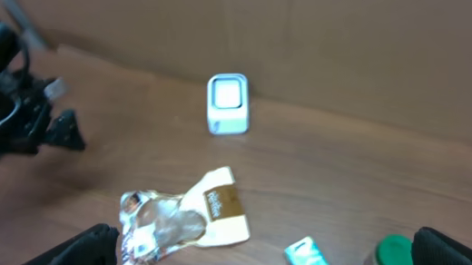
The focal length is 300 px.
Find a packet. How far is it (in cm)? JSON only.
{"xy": [170, 221], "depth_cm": 53.8}
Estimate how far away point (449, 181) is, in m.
0.638
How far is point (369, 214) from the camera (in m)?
0.588
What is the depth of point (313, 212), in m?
0.590
